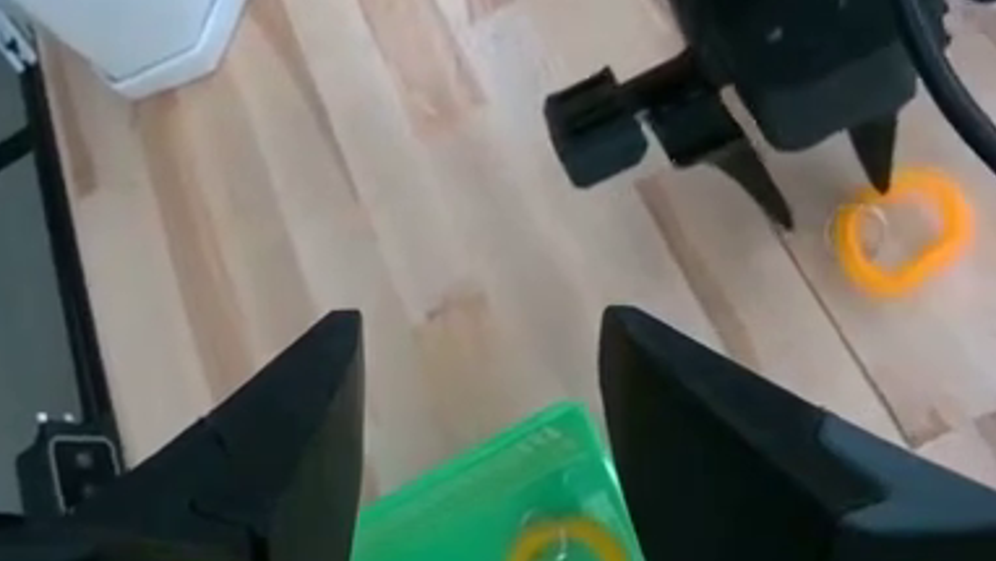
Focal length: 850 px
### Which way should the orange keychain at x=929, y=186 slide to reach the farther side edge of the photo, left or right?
Left.

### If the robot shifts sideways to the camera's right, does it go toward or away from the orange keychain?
Toward.

